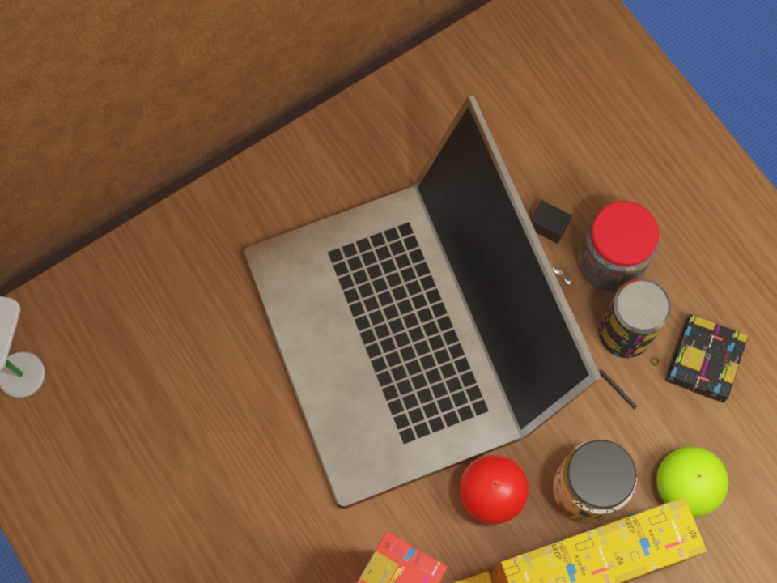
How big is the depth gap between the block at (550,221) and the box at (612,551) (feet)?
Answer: approximately 0.8 feet
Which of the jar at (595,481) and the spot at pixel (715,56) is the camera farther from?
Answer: the spot at pixel (715,56)
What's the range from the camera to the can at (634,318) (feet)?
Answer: approximately 4.7 feet
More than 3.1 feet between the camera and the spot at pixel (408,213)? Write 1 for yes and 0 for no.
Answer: 1
